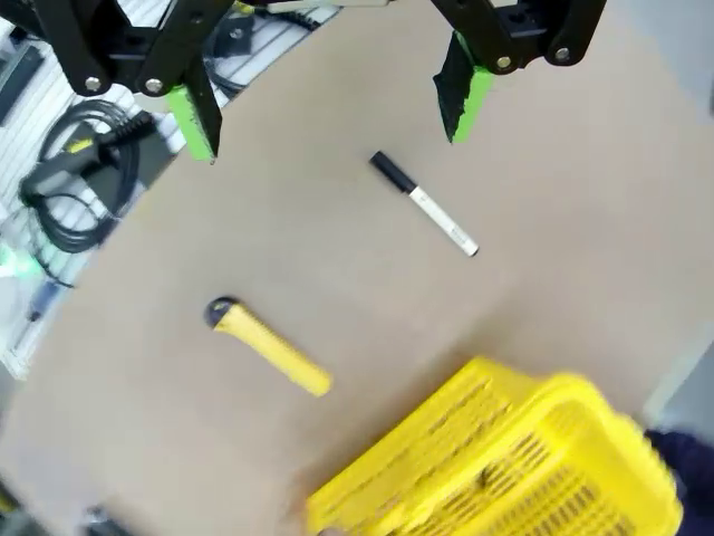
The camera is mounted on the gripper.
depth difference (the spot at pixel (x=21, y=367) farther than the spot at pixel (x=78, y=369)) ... 15.7 cm
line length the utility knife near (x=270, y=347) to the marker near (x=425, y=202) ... 20.9 cm
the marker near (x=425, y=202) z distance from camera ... 38.3 cm
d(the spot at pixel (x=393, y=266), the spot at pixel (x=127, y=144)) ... 42.2 cm
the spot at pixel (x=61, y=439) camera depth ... 40.9 cm
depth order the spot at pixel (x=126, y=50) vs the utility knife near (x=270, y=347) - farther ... the utility knife near (x=270, y=347)
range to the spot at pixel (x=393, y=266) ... 39.3 cm
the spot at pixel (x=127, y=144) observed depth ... 51.3 cm
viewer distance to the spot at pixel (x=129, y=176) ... 51.9 cm
